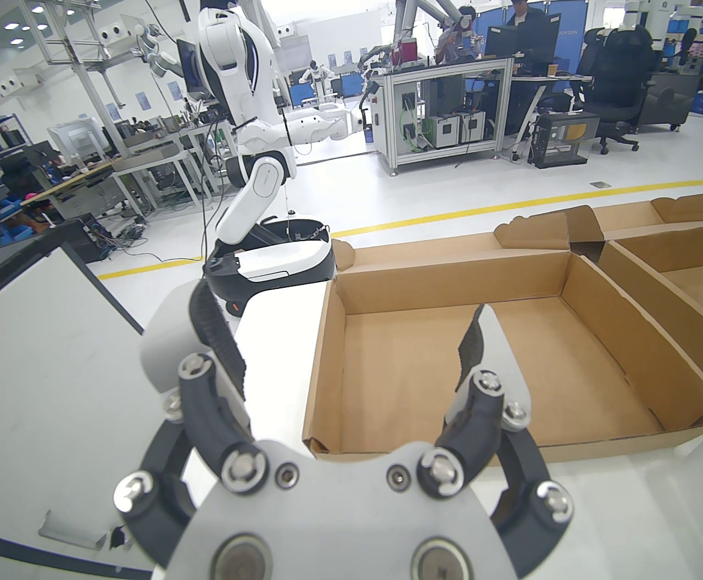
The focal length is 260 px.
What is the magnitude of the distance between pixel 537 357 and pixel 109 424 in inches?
24.30

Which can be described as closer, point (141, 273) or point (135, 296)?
point (135, 296)

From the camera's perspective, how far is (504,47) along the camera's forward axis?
2.37m

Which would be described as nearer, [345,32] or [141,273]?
[141,273]

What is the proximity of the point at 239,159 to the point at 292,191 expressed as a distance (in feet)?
6.30

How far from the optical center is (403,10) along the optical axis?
8.028 ft

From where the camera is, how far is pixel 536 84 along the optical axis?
2339mm

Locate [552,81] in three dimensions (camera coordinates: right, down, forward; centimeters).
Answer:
(186.0, -188.7, 212.8)

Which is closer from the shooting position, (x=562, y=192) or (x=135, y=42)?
(x=562, y=192)

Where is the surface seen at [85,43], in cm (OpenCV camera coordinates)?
(-297.0, -289.4, 258.5)

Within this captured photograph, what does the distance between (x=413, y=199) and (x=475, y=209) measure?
54.6cm

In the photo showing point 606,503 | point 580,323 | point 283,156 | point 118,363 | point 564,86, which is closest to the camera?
point 606,503

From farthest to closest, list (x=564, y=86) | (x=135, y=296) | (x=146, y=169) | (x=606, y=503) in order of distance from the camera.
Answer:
(x=146, y=169) > (x=564, y=86) > (x=135, y=296) > (x=606, y=503)

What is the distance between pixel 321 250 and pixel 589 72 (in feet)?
10.91

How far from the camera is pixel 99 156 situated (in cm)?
308.1

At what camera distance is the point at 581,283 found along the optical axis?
0.31m

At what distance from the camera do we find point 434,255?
1.792ft

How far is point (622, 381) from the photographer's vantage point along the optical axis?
0.24 meters

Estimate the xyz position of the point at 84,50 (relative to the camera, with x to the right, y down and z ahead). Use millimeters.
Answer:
(-3071, -2888, 2671)

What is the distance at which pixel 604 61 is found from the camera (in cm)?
212.6

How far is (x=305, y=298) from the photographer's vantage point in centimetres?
44.8

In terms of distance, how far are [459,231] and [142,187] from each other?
3.88 meters

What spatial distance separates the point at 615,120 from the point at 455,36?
1.80 m
